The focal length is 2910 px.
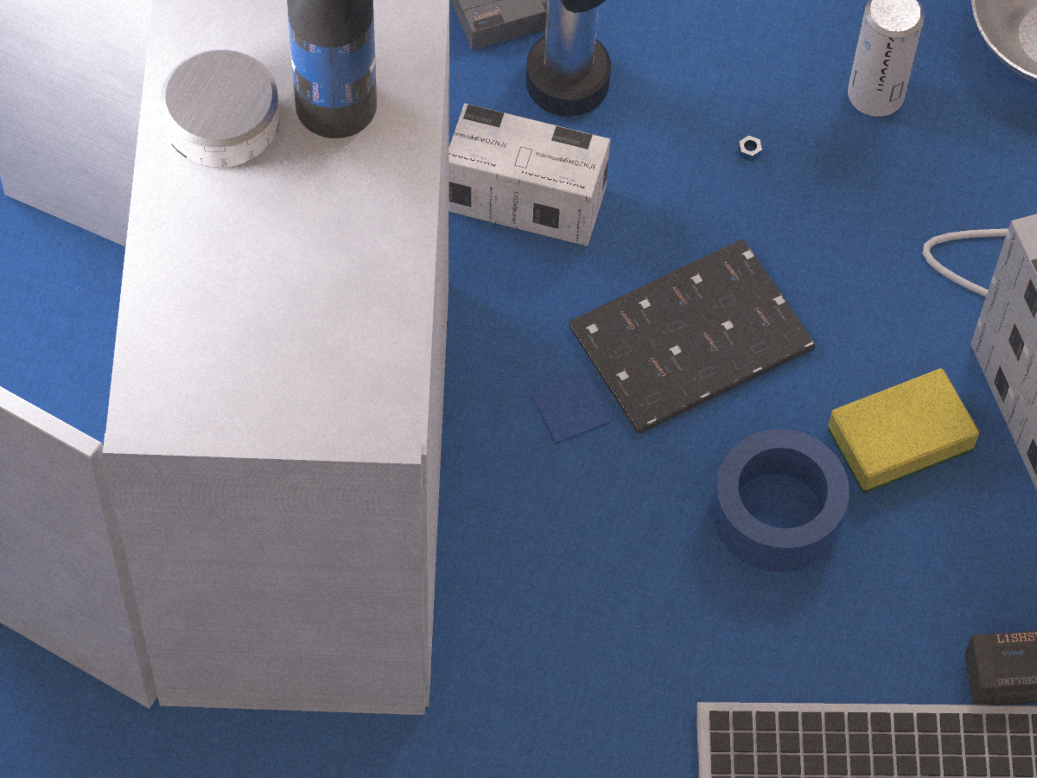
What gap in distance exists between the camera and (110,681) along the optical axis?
2393 mm

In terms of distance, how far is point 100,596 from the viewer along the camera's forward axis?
2.23 meters

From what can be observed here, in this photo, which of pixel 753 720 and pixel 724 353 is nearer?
pixel 753 720

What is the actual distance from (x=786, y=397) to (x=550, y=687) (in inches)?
13.65

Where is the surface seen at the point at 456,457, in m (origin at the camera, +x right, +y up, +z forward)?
(-0.053, -0.059, 2.514)

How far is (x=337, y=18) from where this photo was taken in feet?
6.55

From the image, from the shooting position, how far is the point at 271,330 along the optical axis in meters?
2.04

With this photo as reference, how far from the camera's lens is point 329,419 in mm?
2013

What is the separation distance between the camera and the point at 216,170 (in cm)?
210.7

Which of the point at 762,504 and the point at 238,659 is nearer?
the point at 238,659

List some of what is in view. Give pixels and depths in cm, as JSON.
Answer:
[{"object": "box", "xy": [526, 174], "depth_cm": 255.6}, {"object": "can", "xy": [219, 108], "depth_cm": 209.1}]

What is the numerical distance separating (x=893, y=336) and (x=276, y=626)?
0.66 meters

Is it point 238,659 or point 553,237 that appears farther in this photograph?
point 553,237

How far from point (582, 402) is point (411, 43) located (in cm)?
48.1

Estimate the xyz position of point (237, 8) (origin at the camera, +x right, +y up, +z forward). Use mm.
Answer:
(-211, 285, 2176)

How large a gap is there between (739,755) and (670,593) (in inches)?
6.34

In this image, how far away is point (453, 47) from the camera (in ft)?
8.92

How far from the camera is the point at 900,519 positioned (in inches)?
98.26
